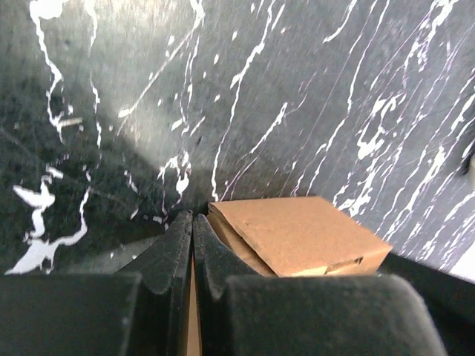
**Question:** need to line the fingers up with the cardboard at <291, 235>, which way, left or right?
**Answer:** right

